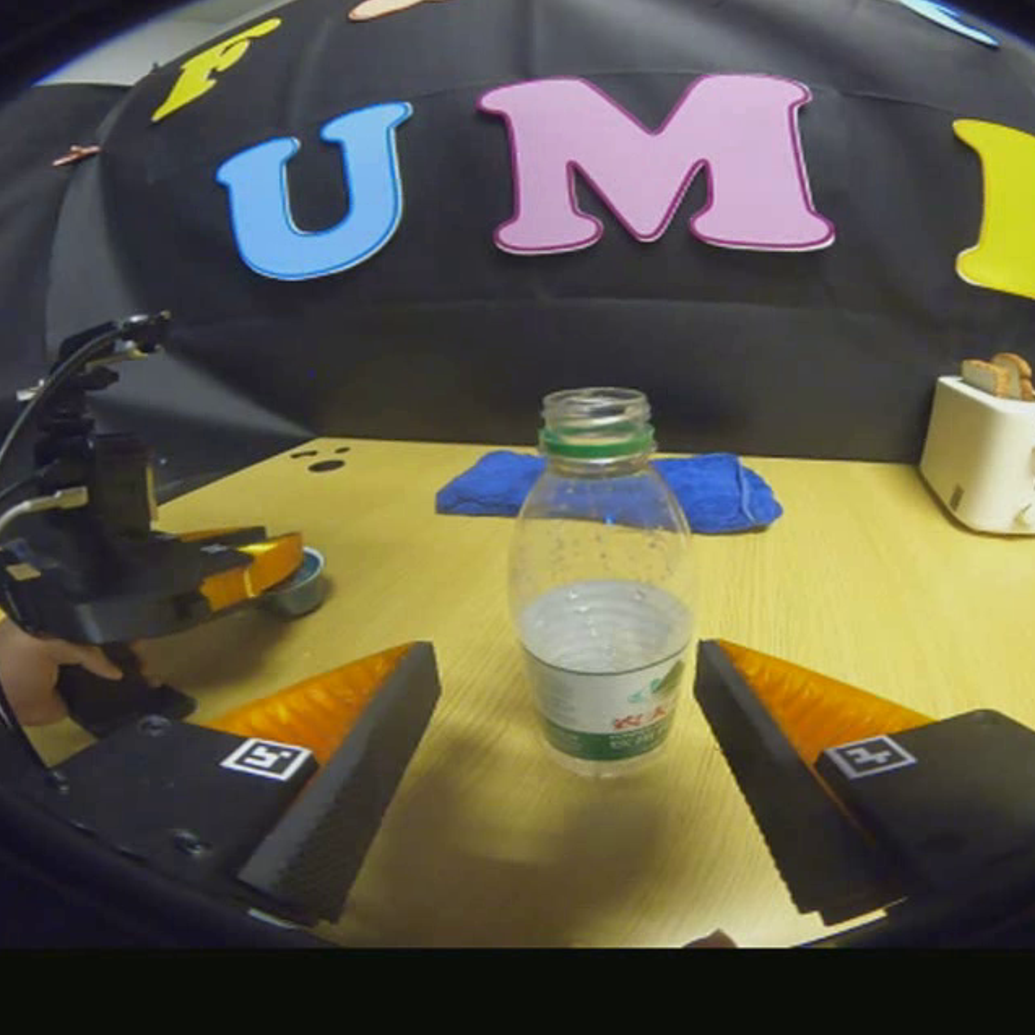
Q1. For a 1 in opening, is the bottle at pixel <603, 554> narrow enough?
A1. No

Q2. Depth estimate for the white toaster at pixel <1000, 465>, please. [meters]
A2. 0.356 m

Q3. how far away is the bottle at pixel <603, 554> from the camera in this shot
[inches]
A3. 5.7 in

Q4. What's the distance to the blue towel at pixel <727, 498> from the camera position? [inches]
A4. 20.0 in

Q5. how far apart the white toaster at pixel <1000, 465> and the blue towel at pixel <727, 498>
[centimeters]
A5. 28.7 cm

